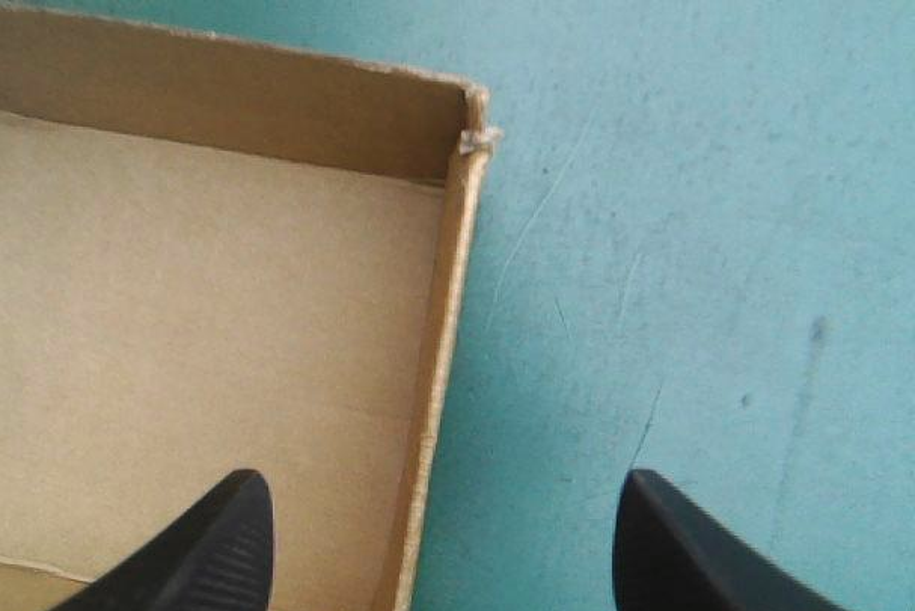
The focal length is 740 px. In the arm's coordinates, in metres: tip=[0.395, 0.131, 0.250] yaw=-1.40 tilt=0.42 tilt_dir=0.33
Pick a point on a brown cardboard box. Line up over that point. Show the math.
Brown cardboard box: pixel (210, 233)
Going straight down, the gripper lands at: (461, 432)
Error right in the image ~ -0.098 m
Error up in the image ~ 0.075 m
Image right, in the arm's axes = (cos(yaw), sin(yaw)) = (cos(-1.40), sin(-1.40)) = (0.170, -0.985)
Image up, in the arm's axes = (-sin(yaw), cos(yaw)) = (0.985, 0.170)
Move = error right * image right + error up * image up = -0.098 * (0.170, -0.985) + 0.075 * (0.985, 0.170) = (0.057, 0.109) m
Target = tip + move = (0.395, 0.131) + (0.057, 0.109) = (0.452, 0.240) m
Distance to move = sqrt(0.057**2 + 0.109**2) = 0.123 m
Lined up before the move (within 0.02 m)? 0.123 >= 0.02, so no
